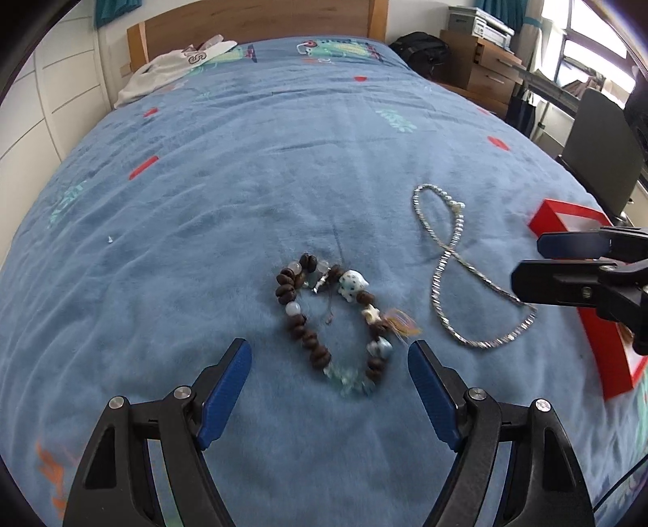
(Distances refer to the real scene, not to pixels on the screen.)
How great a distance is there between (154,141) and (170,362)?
1.118 ft

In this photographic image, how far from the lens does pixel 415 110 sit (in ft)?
1.173

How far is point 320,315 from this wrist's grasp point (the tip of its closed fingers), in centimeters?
1.5

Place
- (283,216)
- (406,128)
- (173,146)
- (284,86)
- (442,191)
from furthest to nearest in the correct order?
(284,86)
(406,128)
(173,146)
(442,191)
(283,216)

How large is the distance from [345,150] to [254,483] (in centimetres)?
27.3

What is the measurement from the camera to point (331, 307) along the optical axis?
0.441ft

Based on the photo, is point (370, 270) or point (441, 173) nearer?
point (370, 270)

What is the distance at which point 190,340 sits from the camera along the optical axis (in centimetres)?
11.7

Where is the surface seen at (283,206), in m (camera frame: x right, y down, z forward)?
(-0.033, -0.051, 0.175)

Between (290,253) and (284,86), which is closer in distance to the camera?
(290,253)

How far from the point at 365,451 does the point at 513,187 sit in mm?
310

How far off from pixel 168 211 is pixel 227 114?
236 mm

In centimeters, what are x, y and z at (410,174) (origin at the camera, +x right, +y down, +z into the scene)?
(7.5, -9.5, 21.1)

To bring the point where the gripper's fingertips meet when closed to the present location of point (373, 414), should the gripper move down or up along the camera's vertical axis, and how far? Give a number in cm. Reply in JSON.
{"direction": "down", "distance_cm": 3.2}

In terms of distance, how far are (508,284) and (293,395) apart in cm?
15.7

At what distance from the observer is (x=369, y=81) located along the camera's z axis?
0.477 metres

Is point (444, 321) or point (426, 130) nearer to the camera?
point (444, 321)

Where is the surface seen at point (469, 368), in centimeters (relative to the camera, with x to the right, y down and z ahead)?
(7.8, 5.1, 11.7)

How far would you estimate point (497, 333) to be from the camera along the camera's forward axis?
0.412 feet

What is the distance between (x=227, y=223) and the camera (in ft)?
0.539

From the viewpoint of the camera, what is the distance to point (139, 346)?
111 mm

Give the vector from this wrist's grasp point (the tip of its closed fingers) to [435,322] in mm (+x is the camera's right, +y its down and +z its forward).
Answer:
(60, -9, 1)

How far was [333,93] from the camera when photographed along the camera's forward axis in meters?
0.375

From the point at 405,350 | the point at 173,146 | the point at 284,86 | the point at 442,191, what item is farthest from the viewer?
the point at 284,86

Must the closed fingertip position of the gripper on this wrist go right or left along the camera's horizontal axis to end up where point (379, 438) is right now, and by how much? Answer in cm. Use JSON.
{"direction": "right", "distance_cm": 2.5}

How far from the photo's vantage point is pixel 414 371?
0.343 ft

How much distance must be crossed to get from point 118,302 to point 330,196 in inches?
6.84
